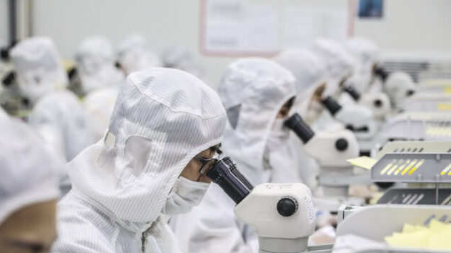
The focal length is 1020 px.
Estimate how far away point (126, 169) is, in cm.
170.8
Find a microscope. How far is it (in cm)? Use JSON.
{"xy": [277, 231], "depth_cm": 173.7}
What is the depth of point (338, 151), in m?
2.521
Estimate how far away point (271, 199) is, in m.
1.732
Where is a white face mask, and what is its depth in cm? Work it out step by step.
Pixel: (184, 196)
Endpoints: (161, 212), (206, 182)
Apparent size = √((206 - 161)² + (212 - 182)²) = 54 px
Physical size ≈ 9.6 cm
Depth = focal length · physical size / apparent size = 1020 · 9.6 / 54 = 181.3 cm
